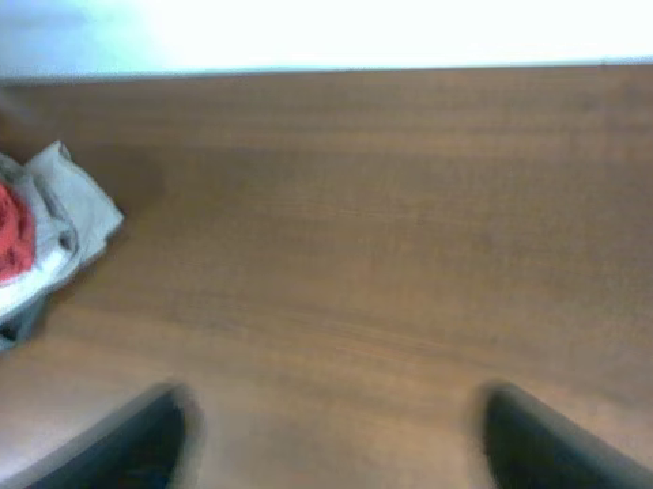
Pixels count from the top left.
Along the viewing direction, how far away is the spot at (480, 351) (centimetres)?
47.4 centimetres
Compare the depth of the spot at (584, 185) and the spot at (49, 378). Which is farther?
the spot at (49, 378)
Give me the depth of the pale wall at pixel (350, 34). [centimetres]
61.4 centimetres
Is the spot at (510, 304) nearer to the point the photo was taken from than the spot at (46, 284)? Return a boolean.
true
